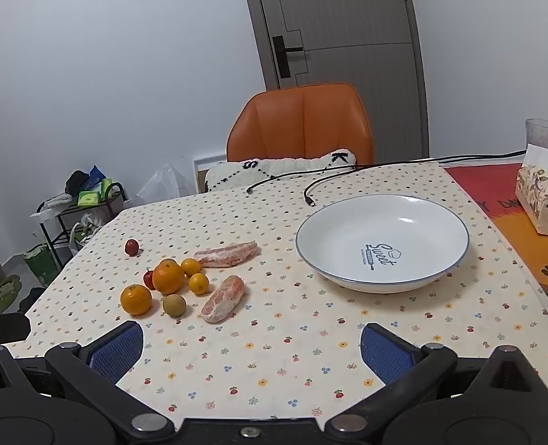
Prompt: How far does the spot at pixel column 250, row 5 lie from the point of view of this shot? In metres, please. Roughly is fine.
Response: From the viewpoint of this photo, the spot at pixel column 250, row 5 is 1.53 m away.

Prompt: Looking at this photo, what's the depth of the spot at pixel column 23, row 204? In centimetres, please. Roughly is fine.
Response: The distance between the lens and the spot at pixel column 23, row 204 is 207 cm.

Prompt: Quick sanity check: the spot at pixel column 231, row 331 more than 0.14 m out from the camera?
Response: Yes.

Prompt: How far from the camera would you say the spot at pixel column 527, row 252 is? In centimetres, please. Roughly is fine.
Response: The range from the camera to the spot at pixel column 527, row 252 is 35 cm.

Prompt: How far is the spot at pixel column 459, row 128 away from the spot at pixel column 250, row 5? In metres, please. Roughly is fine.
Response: Measured in 3D, the distance from the spot at pixel column 459, row 128 to the spot at pixel column 250, row 5 is 1.20 m.

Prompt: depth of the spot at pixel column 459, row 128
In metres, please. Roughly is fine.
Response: From the viewpoint of this photo, the spot at pixel column 459, row 128 is 1.37 m away.

